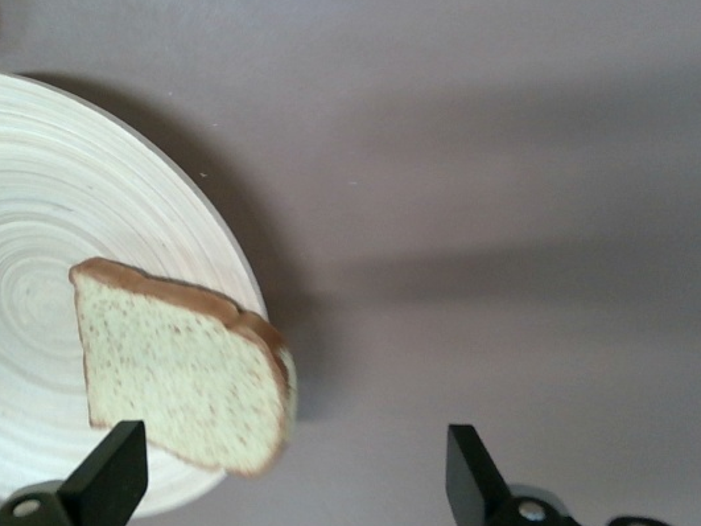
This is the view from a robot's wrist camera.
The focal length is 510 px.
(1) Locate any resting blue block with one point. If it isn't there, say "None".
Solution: None
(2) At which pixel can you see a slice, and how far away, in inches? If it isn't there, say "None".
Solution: (184,383), 11.3 inches
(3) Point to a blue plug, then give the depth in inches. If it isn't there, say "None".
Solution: None
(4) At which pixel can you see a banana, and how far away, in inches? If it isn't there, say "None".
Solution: None
